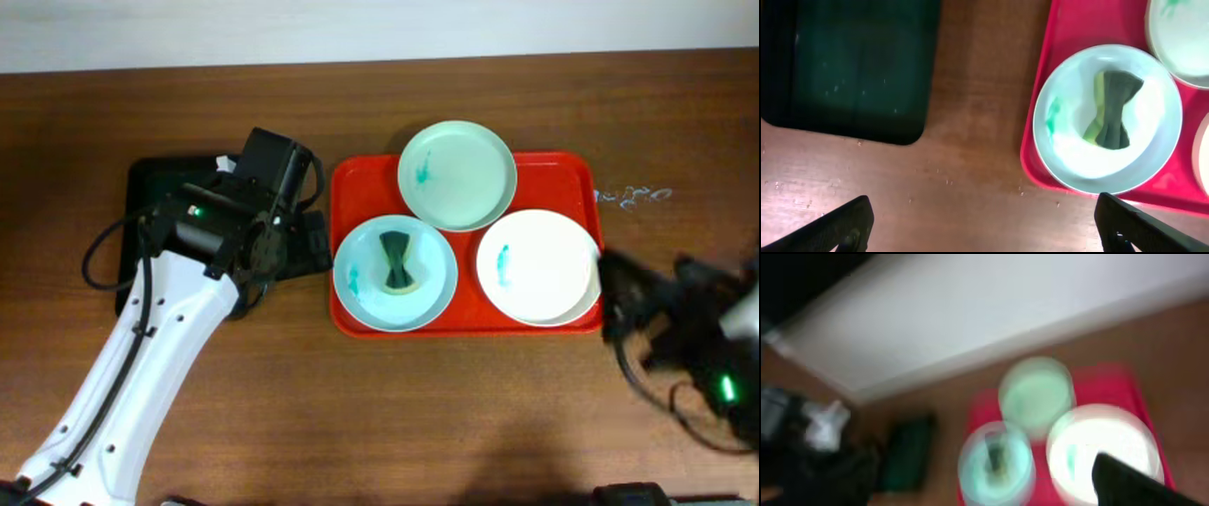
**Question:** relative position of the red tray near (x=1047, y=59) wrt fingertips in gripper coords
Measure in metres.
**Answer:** Right by 0.079 m, up by 0.022 m, forward by 0.230 m.

